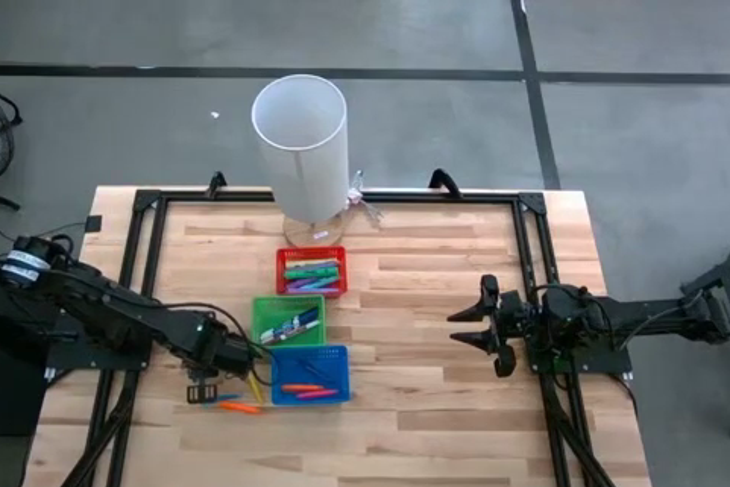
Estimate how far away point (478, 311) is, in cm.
89.5
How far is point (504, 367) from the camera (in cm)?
82.4
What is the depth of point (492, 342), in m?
0.842
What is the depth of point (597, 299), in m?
0.857
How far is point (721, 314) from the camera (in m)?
0.876
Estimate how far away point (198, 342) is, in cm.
78.3
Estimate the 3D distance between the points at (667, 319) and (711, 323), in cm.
8.3
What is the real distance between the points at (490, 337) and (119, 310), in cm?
60.8
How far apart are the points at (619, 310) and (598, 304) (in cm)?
3.7
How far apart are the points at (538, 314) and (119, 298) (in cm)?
69.4
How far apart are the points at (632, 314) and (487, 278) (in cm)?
25.0
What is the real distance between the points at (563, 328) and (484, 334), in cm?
13.9
